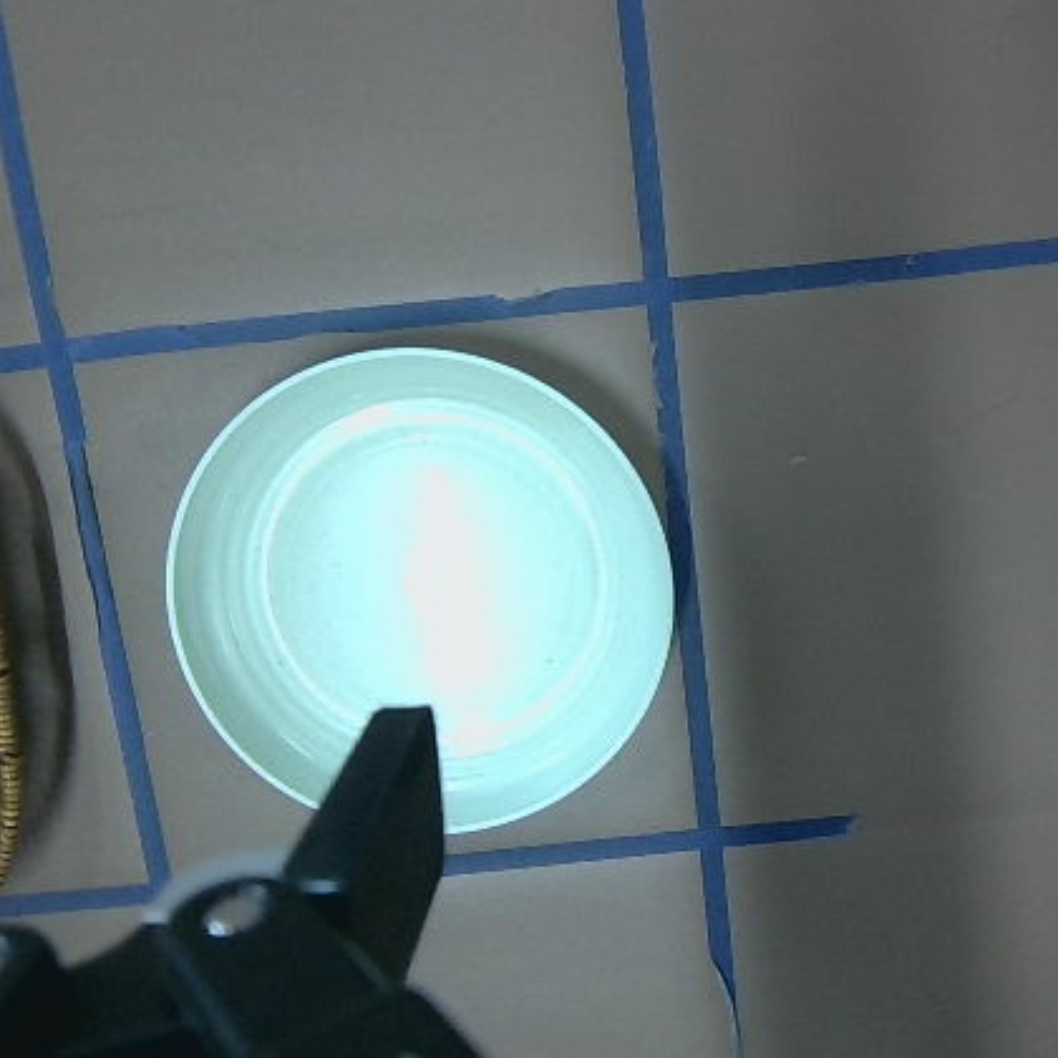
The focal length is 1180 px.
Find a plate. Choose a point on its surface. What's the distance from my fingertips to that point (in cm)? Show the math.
Where the fingertips would meet: at (790, 735), depth ~ 15.9 cm
Plate: at (409, 530), depth ~ 47.3 cm
Forward = object depth - fingertip depth = 47.3 - 15.9 = 31.4 cm
Right of the fingertips ~ -13.0 cm
Down from the fingertips ~ -0.6 cm
Distance = sqrt(forward**2 + right**2 + down**2) = sqrt(31.4**2 + (-13.0)**2 + (-0.6)**2) = 34.0 cm
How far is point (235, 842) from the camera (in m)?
0.504
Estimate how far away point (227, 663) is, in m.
0.474
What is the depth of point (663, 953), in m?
0.520
